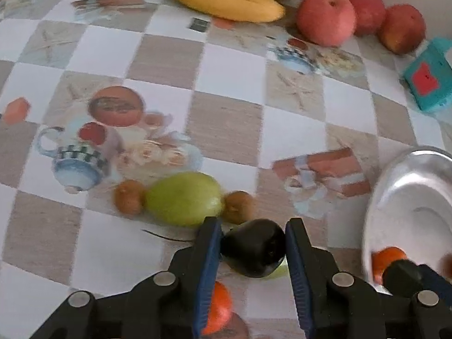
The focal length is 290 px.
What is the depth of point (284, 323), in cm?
19.2
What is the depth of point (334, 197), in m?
0.249
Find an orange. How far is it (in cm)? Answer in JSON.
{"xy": [220, 312], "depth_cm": 15.9}
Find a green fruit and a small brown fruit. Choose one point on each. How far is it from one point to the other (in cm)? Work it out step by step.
Green fruit: at (181, 199), depth: about 18.2 cm
Small brown fruit: at (238, 211), depth: about 20.0 cm
Offset across the image: about 3.9 cm
Depth offset = 20.0 - 18.2 = 1.8 cm
Total distance = sqrt(offset across the image^2 + depth offset^2) = sqrt(3.9^2 + 1.8^2) = 4.3 cm
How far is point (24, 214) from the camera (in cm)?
17.0
